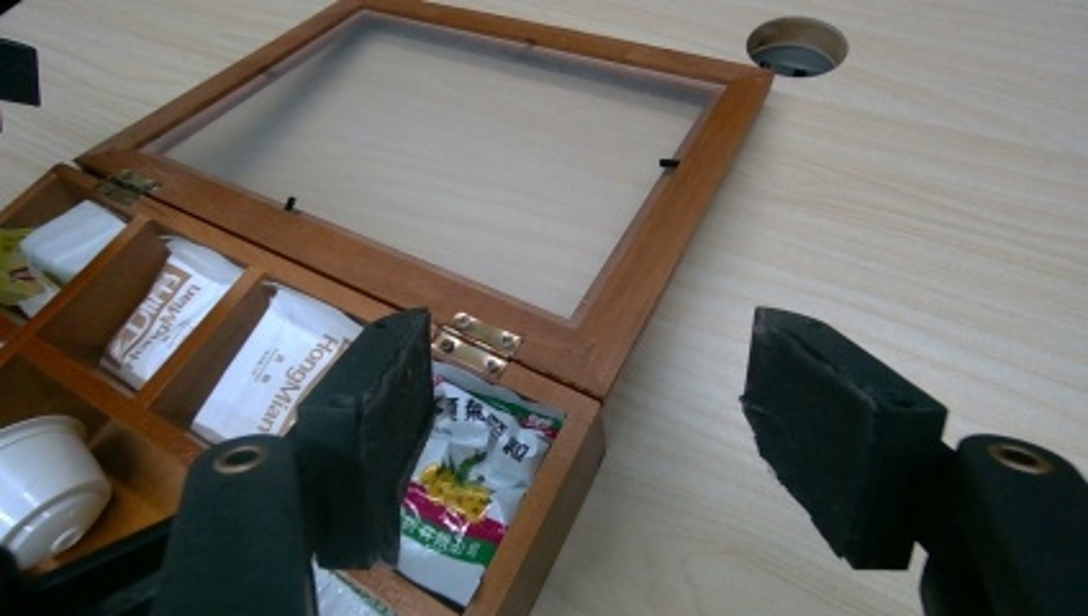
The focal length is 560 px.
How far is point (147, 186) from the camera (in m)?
0.228
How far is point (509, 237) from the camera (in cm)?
25.2
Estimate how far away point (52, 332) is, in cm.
19.7
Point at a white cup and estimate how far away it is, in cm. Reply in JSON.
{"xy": [55, 483], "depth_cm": 18.3}
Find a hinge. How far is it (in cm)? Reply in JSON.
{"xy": [478, 345], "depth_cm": 16.9}
